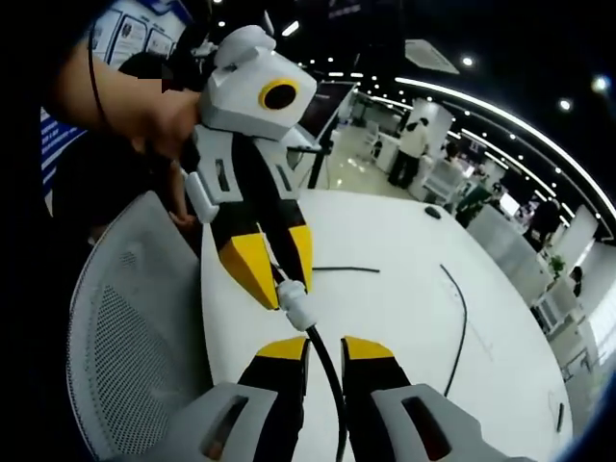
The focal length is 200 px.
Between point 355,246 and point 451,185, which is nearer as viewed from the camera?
point 355,246

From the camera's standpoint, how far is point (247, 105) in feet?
0.34

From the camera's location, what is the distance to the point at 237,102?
0.10 meters

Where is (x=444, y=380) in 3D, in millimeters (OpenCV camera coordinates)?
(245, 272, 265)

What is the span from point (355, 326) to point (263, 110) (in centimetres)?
34.0

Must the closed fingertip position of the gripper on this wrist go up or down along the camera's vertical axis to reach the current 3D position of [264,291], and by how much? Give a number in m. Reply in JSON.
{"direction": "up", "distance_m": 0.032}

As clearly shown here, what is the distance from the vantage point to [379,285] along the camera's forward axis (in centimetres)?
42.6

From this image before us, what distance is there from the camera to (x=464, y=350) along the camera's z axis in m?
0.33

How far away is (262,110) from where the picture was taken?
0.375ft

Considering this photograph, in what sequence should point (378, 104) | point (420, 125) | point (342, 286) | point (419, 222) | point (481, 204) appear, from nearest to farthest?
point (342, 286), point (419, 222), point (481, 204), point (420, 125), point (378, 104)

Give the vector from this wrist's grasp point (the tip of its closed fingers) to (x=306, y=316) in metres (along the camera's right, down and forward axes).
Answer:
(-0.010, -0.016, -0.010)

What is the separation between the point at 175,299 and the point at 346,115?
237.23 inches

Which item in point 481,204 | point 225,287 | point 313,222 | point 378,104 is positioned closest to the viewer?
point 225,287

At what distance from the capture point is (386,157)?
12.595 ft

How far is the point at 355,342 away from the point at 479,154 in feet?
13.05

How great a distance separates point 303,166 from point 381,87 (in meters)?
5.00

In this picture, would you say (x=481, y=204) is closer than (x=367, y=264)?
No

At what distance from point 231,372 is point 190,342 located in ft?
0.25

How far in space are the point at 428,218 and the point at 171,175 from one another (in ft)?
3.73

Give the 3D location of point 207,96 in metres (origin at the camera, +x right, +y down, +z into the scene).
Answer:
(-0.073, -0.095, 0.096)

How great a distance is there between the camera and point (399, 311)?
384 millimetres

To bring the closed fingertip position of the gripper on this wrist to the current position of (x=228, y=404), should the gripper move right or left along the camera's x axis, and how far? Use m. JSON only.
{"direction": "left", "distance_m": 0.032}

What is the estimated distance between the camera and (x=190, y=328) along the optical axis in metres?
0.24

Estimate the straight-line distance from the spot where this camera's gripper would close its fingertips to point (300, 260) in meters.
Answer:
0.05

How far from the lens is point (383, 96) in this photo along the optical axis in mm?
4934

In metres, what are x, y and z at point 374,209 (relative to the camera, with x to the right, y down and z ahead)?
(0.210, -0.110, 0.715)

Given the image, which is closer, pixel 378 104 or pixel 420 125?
pixel 420 125
